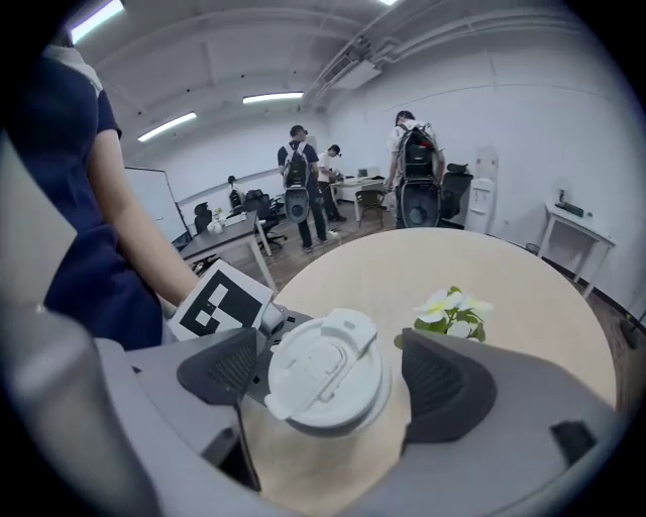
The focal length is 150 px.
- farther item, pixel [344, 366] vs pixel [254, 271]: Pixel [254, 271].
- pixel [251, 320] or pixel [273, 234] farther away: Pixel [273, 234].
- closest to lens, pixel [440, 250] or pixel [362, 118]: Pixel [440, 250].
- range to pixel [190, 300]: 9.1 cm.
- straight-line distance pixel [190, 300] to pixel [362, 118]: 405.3 cm.
- line length pixel [344, 366] to pixel [440, 250]: 55.5 cm.
